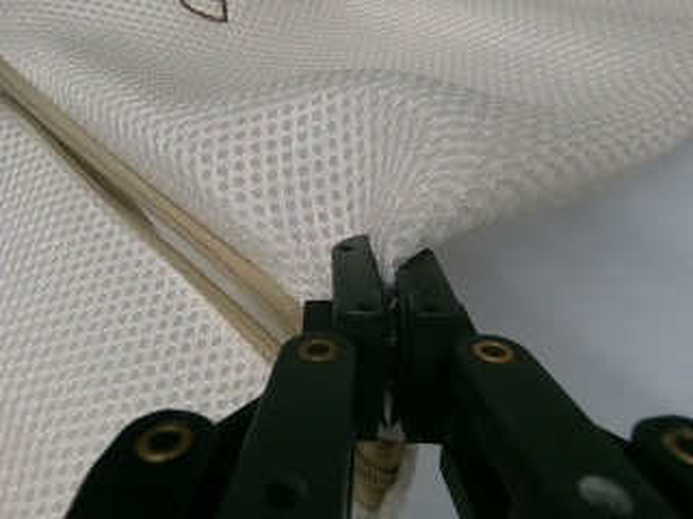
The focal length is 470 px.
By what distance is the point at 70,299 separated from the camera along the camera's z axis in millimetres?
133

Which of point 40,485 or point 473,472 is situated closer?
point 473,472

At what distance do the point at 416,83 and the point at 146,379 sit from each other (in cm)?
9.9

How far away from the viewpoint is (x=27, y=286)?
142 millimetres

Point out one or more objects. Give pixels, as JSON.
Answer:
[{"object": "mesh", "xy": [367, 120]}]

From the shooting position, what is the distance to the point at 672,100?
0.152 m

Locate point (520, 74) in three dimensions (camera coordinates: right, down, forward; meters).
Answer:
(0.068, -0.072, 0.185)

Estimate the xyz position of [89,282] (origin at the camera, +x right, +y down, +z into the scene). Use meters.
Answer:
(-0.074, 0.007, 0.134)

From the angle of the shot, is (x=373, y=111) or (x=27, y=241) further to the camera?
(x=27, y=241)

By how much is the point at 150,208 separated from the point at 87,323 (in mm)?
37

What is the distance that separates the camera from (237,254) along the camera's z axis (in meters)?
0.119

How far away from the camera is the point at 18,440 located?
111mm

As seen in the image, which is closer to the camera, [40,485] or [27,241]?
[40,485]

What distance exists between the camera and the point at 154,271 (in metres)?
0.129

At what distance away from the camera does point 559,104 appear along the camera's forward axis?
0.169m

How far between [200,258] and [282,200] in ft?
0.102

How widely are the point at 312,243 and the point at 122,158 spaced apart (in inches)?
3.12

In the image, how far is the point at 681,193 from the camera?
6.85 inches
